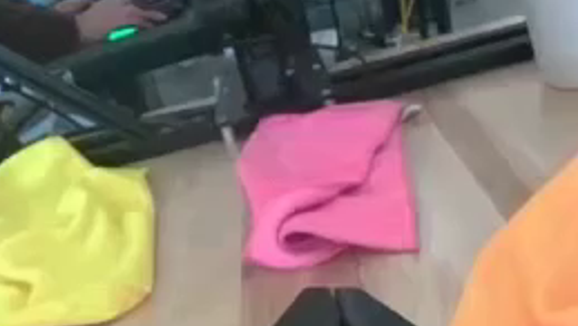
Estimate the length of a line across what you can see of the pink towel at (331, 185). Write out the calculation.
Real size ≈ 12.2 cm
Opposite edges: (246, 195), (406, 177)
Size in the image = sqrt((406 - 246)^2 + (195 - 177)^2) = 161 px
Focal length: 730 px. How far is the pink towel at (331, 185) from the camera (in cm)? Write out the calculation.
Depth = focal length * real size / size in the image = 730 * 12.2 / 161 = 55.3 cm
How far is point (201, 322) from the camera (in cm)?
44.9
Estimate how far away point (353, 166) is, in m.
0.575
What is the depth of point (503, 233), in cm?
37.9
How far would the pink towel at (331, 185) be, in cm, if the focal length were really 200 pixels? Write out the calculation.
Depth = focal length * real size / size in the image = 200 * 12.2 / 161 = 15.2 cm
